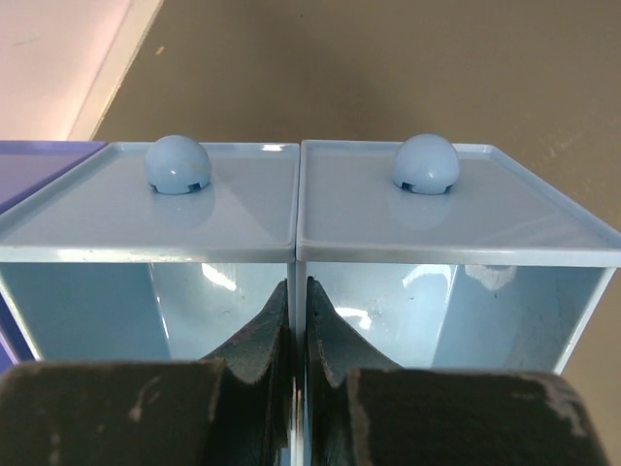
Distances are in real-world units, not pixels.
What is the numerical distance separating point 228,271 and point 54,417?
5.83 inches

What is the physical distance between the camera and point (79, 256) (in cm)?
8.6

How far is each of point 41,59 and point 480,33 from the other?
0.319 m

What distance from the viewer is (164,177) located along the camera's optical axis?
109mm

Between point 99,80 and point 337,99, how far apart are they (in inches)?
8.64

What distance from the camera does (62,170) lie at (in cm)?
12.4

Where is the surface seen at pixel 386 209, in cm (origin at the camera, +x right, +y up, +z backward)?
(2.0, 0.7, -10.2)

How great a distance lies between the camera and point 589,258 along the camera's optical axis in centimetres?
8.5

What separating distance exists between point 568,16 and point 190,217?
0.805 feet

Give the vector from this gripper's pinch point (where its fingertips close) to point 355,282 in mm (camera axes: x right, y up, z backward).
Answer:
(25, -1, -31)

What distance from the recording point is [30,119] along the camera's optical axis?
1.081 feet

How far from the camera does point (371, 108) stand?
267mm

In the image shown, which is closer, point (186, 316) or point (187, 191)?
point (187, 191)

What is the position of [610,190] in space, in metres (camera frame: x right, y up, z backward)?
(0.189, 0.029, -0.236)

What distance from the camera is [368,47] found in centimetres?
25.5

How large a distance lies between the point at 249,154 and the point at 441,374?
4.76 inches

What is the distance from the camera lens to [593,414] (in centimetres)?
28.6

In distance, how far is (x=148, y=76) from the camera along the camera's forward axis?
31.8 centimetres

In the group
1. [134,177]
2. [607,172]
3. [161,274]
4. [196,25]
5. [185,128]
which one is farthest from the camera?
[185,128]

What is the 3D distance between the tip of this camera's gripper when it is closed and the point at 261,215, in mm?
57

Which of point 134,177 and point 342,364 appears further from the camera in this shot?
point 134,177

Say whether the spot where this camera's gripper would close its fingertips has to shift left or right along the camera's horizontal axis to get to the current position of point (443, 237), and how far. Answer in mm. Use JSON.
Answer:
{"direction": "right", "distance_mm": 35}

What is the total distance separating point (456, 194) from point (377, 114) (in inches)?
6.74

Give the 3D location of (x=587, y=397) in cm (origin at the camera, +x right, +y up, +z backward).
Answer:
(20.9, -12.2, -28.4)

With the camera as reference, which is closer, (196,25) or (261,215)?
(261,215)

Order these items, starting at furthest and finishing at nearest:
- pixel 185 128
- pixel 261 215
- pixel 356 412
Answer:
1. pixel 185 128
2. pixel 261 215
3. pixel 356 412

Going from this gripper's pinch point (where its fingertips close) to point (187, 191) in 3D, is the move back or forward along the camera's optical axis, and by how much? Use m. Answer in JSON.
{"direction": "back", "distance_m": 0.037}
